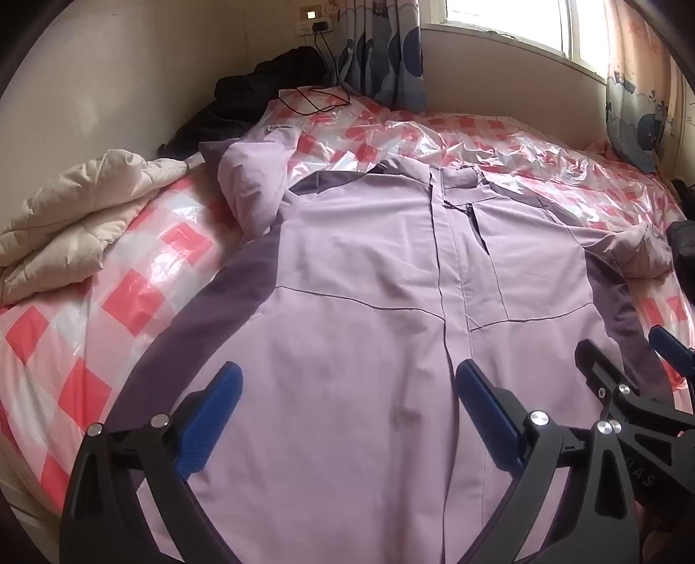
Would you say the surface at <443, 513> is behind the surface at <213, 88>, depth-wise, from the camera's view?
No

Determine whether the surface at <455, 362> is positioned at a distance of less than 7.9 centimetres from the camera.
No

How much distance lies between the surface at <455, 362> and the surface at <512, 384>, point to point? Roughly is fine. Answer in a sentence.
I'd say 5 centimetres.

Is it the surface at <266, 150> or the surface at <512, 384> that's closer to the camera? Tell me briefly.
The surface at <512, 384>, by the look of it.

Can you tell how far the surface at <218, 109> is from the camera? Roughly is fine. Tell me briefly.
50 centimetres.

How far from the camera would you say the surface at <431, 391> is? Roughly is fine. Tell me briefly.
17 centimetres, roughly.

